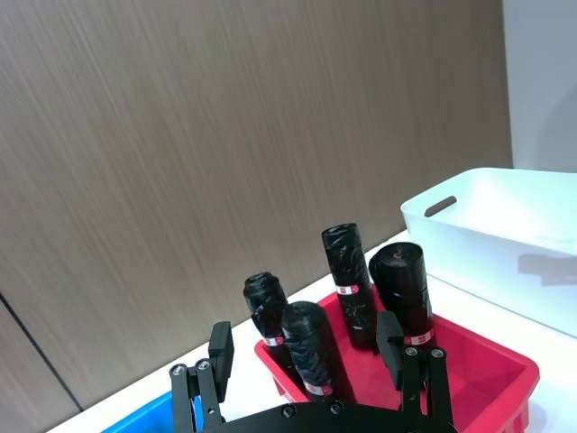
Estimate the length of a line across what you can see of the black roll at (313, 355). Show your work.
Actual size ≈ 4.0 cm
Edge pixels: (294, 363), (337, 347)
Apparent size = sqrt((337 - 294)^2 + (363 - 347)^2) = 46 px
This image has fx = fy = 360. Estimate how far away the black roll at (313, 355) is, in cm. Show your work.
Distance from the camera = focal length * actual size / apparent size = 360 * 4.0 / 46 = 31.3 cm
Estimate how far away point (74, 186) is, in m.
0.463
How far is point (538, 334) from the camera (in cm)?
41.1
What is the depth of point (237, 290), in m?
0.593
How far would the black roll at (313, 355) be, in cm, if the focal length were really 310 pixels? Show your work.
Distance from the camera = focal length * actual size / apparent size = 310 * 4.0 / 46 = 27.0 cm
